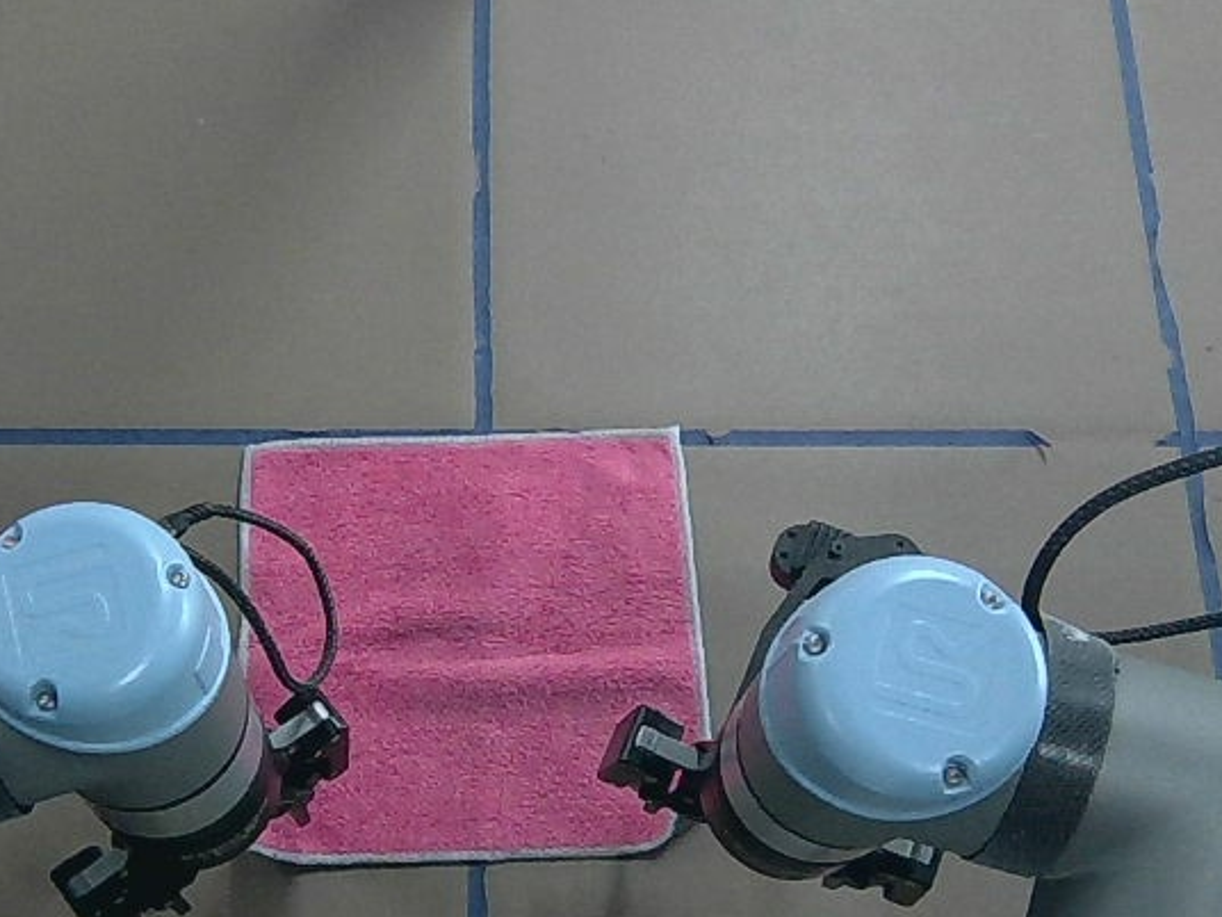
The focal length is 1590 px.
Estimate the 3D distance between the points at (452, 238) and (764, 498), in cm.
24.3
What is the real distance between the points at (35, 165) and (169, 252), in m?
0.107
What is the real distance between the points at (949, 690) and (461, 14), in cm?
69.5
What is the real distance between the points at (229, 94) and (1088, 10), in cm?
54.2
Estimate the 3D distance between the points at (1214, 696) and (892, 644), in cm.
10.9
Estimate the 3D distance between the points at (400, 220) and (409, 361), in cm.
9.4
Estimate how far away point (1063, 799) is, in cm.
47.4
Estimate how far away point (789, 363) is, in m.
0.918
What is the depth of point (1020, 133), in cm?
97.5
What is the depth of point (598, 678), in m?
0.841
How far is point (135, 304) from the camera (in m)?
0.930
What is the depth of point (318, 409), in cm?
90.0
